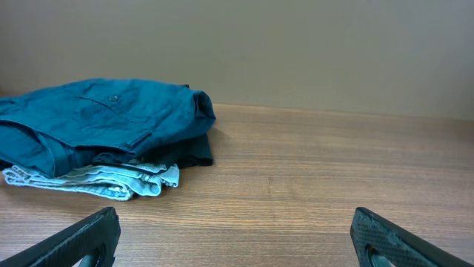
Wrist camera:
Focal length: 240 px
How far must I translate sideways so my jaws align with the royal blue garment at x=78, y=119?
A) 0.207 m left
B) 0.207 m right
A
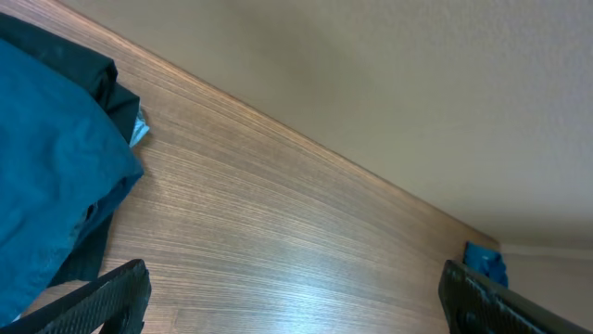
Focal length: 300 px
How far must I translate sideways so my jaws align with the black fabric at x=83, y=65?
A) 0.190 m left
B) 0.190 m right
A
